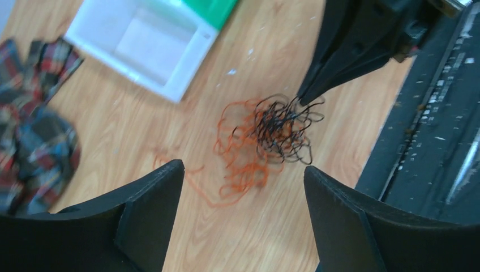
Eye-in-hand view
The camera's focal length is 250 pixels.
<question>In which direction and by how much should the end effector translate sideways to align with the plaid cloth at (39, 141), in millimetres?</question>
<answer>Left by 350 millimetres</answer>
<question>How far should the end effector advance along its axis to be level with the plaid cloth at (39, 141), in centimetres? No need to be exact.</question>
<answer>17 centimetres</answer>
